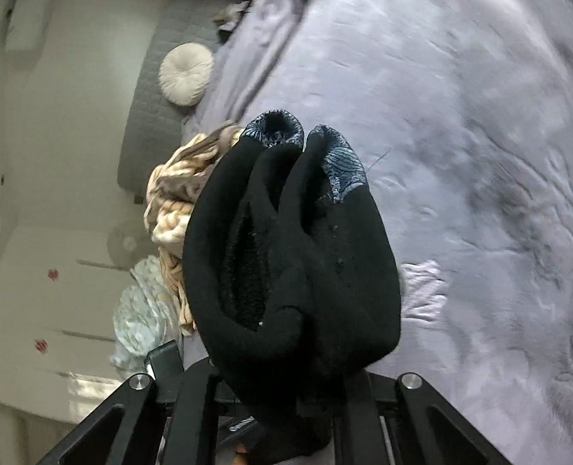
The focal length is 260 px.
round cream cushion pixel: (186, 73)
